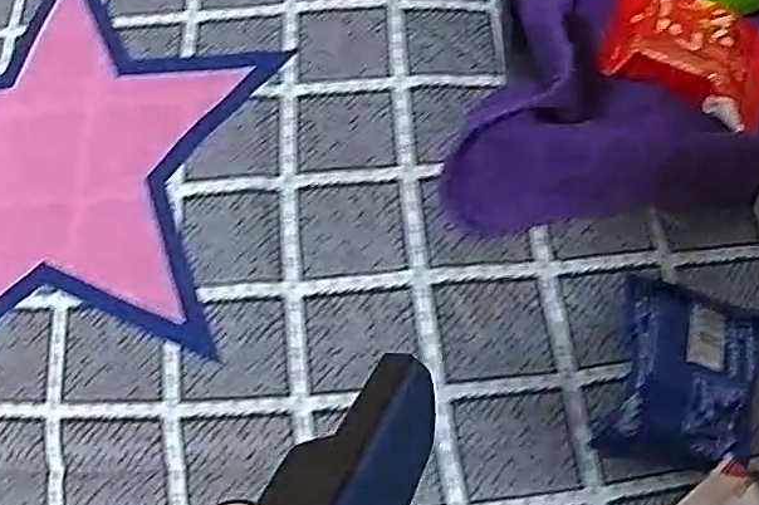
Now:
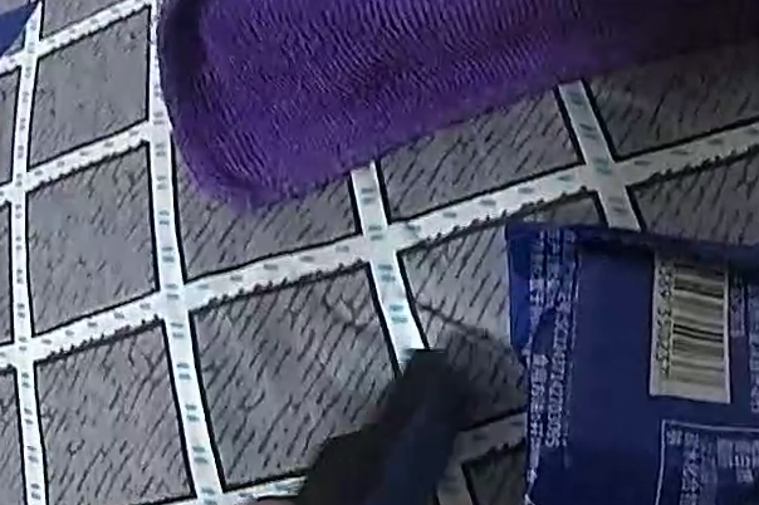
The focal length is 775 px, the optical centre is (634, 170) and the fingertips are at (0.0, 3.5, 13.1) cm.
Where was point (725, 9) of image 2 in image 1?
[737, 190]
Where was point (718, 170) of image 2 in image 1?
[719, 266]
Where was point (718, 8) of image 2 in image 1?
[734, 189]
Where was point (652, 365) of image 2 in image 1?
[688, 348]
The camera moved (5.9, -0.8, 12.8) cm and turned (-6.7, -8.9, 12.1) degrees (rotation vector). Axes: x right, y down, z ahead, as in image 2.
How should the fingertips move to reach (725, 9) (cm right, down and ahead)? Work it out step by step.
Same point in image 1: (737, 190)
Lens distortion: small
Corrected for the turn = (737, 190) rotated by (6.7, 8.9, -12.1) degrees = (856, 63)
Disparity in x = 856 - 725 = 131 px
Pixels from centre = 856 - 634 = 222 px
Depth = (focal length × move right - pixels from centre × move ahead) / disparity = (775 × 5.9 - 222 × 12.8) / 131 = (4572.5 - 2841.6) / 131 = 1730.9 / 131 = 13.2 cm
Right of the camera = (x - centre x) × depth / focal length = (725 - 634) × 13.2 / 775 = 1.5 cm
Down from the camera = (y - centre y) × depth / focal length = (9 - 170) × 13.2 / 775 = -2.7 cm
Offset = (right, down, depth) - fingertips = (1.5, -2.7, 13.2) - (0.0, 3.5, 13.1) = (1.5, -6.2, 0.1) cm
If I closed now, would that point be between the fingertips? no
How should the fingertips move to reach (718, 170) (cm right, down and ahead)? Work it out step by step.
Same point in image 1: (719, 266)
Lens distortion: small
Corrected for the turn = (719, 266) rotated by (6.7, 8.9, -12.1) degrees = (852, 144)
Disparity in x = 852 - 718 = 134 px
Pixels from centre = 852 - 634 = 218 px
Depth = (focal length × move right - pixels from centre × move ahead) / disparity = (775 × 5.9 - 218 × 12.8) / 134 = (4572.5 - 2790.4) / 134 = 1782.1 / 134 = 13.3 cm
Right of the camera = (x - centre x) × depth / focal length = (718 - 634) × 13.3 / 775 = 1.4 cm
Down from the camera = (y - centre y) × depth / focal length = (170 - 170) × 13.3 / 775 = 0.0 cm
Offset = (right, down, depth) - fingertips = (1.4, 0.0, 13.3) - (0.0, 3.5, 13.1) = (1.4, -3.5, 0.2) cm
If I closed now, would that point be between the fingertips? no
